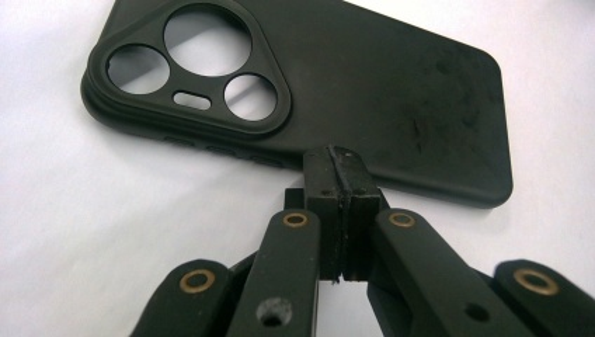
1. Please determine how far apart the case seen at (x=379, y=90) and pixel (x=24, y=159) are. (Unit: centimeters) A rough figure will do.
12 cm
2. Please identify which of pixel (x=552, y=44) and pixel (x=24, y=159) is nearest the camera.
pixel (x=24, y=159)
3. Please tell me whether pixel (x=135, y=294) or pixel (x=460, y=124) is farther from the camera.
pixel (x=460, y=124)
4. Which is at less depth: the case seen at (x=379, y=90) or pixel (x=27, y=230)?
pixel (x=27, y=230)
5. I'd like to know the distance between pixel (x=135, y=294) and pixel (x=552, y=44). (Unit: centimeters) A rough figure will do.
24 cm
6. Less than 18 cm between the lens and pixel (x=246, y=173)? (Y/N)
Y
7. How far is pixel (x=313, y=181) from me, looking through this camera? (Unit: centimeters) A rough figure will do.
8 cm
